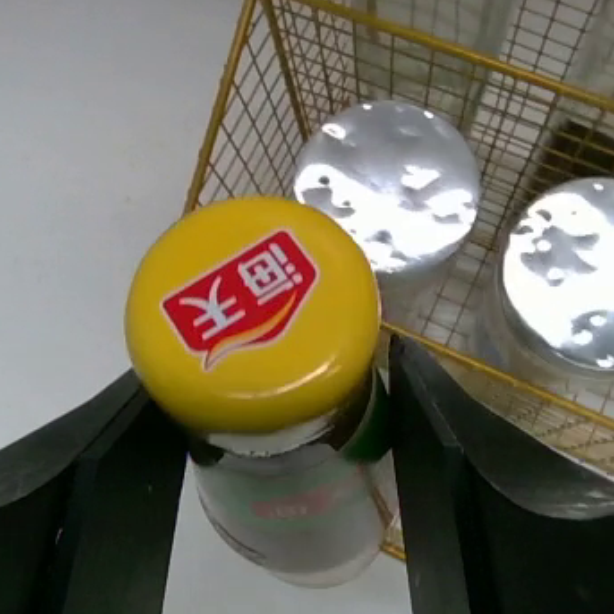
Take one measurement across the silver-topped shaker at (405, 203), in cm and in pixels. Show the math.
Real size ≈ 5.7 cm
Edges: (338, 113), (449, 261)
Size in pixels = sqrt((449 - 338)^2 + (261 - 113)^2) = 185 px
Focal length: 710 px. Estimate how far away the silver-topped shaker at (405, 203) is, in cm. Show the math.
Distance = focal length * real size / size in pixels = 710 * 5.7 / 185 = 21.9 cm
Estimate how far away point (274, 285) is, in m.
0.09
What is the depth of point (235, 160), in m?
0.42
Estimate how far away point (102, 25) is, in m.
0.46
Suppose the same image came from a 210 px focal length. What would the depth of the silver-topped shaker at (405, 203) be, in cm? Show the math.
Distance = focal length * real size / size in pixels = 210 * 5.7 / 185 = 6.5 cm
